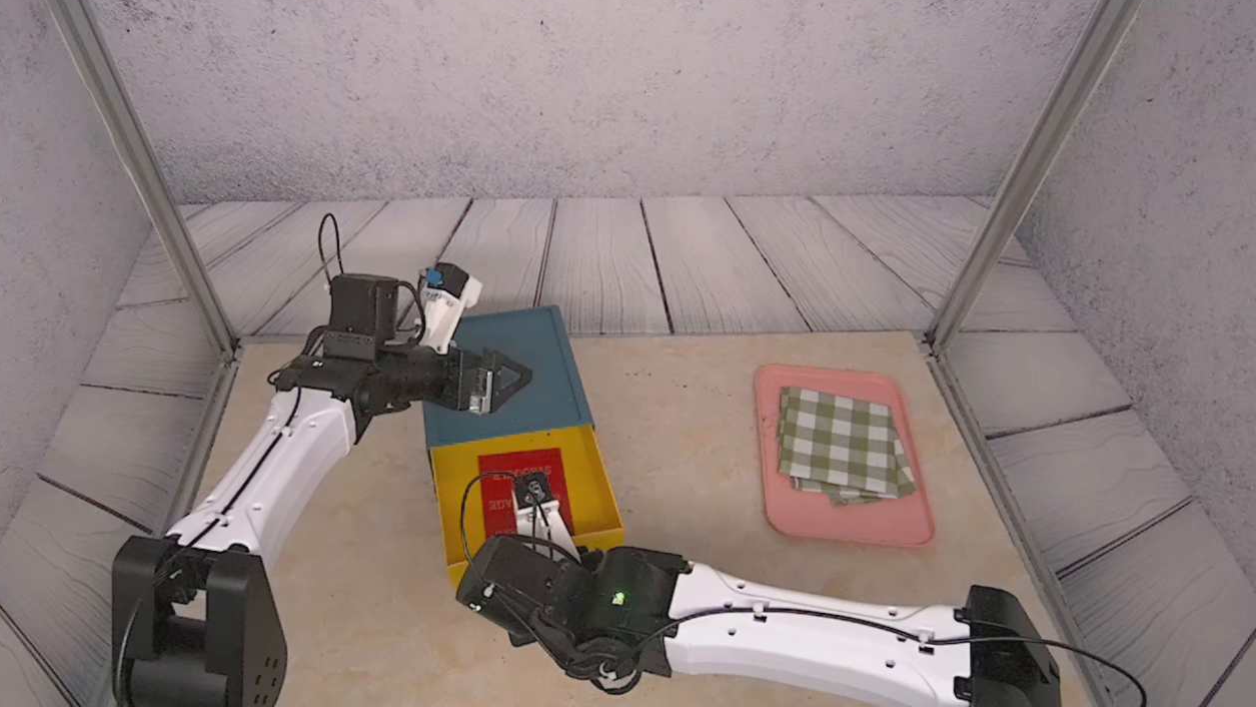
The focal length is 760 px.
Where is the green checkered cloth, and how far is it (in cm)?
(842, 449), 107.5 cm
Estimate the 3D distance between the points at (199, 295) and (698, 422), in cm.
79.0
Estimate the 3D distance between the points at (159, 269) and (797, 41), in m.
0.925
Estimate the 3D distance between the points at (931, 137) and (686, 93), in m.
0.341
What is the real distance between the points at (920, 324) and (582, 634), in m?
0.979
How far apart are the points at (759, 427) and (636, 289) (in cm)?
29.0
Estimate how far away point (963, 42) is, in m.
0.912
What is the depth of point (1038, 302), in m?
1.029
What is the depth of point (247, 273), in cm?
117.5
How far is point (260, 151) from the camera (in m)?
1.021
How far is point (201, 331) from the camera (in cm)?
122.1
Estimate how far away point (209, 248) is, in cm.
113.7
